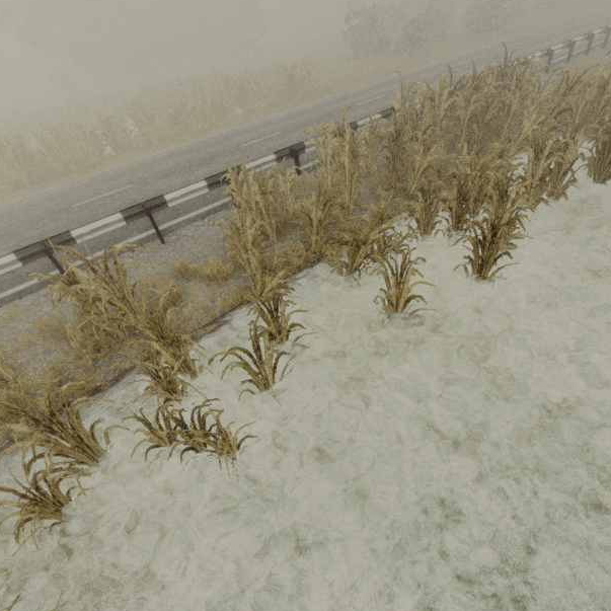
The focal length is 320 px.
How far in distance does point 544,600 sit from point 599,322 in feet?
12.9

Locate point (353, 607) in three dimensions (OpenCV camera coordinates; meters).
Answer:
(0.45, 2.82, 3.08)

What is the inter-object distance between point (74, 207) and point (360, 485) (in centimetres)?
1051

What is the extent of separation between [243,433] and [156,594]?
5.90 ft

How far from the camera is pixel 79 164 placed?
13.7 meters

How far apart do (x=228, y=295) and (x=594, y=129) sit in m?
10.6

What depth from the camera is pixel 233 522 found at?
12.3 feet

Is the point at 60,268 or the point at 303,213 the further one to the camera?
the point at 60,268

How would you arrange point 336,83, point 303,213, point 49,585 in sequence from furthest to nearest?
point 336,83
point 303,213
point 49,585

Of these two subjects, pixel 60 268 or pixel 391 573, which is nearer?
pixel 391 573

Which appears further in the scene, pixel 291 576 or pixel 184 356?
pixel 184 356

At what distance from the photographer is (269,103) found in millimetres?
17611

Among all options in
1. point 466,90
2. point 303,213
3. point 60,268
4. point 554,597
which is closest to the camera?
point 554,597

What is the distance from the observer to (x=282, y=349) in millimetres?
5013

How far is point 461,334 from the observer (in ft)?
17.2

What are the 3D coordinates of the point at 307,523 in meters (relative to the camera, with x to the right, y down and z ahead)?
(0.02, 2.41, 3.63)

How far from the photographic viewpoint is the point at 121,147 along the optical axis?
609 inches

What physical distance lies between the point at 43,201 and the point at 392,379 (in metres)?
12.1

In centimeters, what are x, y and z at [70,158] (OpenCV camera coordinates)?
(-983, -615, 1343)

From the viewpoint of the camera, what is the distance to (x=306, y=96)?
18961mm

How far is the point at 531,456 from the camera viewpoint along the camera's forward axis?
380cm

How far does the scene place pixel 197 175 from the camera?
9973 mm
